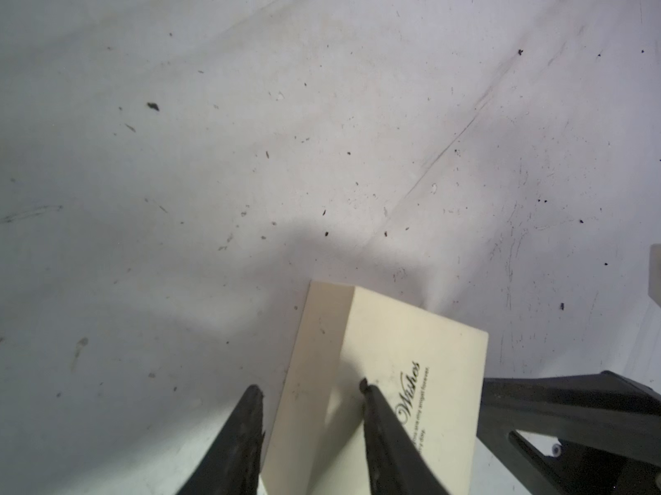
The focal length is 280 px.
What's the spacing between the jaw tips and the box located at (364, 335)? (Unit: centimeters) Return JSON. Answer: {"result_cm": 2.7}
